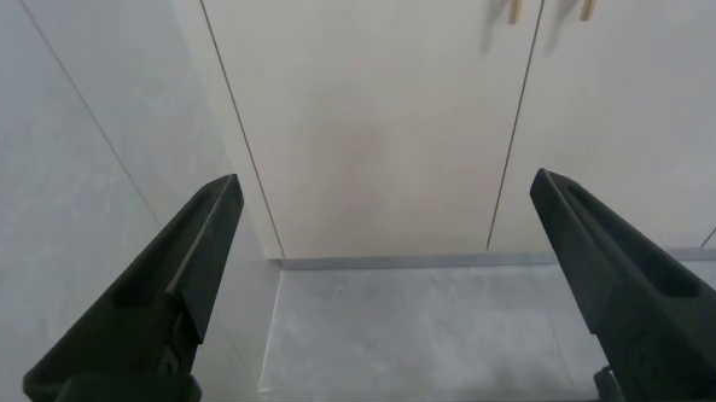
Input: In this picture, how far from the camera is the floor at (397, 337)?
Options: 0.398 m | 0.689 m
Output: 0.689 m
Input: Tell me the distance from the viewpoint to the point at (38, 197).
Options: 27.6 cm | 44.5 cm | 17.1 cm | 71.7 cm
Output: 27.6 cm
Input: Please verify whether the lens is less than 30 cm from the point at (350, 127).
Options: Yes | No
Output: No
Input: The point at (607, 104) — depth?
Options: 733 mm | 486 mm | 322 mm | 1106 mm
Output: 486 mm
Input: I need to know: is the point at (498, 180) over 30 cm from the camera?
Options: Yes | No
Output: Yes
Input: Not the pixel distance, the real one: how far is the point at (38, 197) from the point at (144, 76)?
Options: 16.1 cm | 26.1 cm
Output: 16.1 cm
